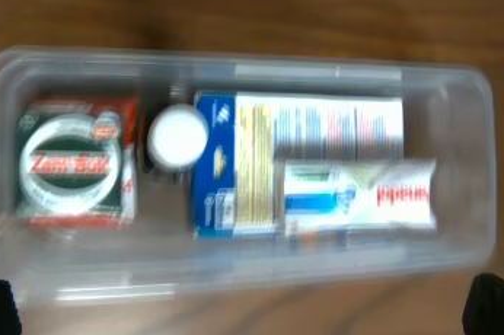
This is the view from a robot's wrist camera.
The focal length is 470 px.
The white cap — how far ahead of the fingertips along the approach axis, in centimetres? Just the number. 16.8
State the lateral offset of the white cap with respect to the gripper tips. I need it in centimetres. left: 2.8
